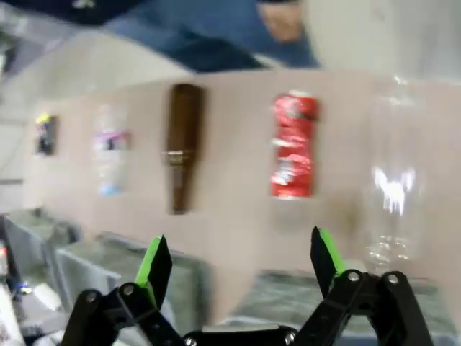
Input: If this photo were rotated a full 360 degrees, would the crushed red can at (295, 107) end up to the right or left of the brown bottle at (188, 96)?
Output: right
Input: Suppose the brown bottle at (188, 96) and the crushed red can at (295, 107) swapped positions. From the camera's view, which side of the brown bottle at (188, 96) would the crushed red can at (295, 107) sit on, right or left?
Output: left
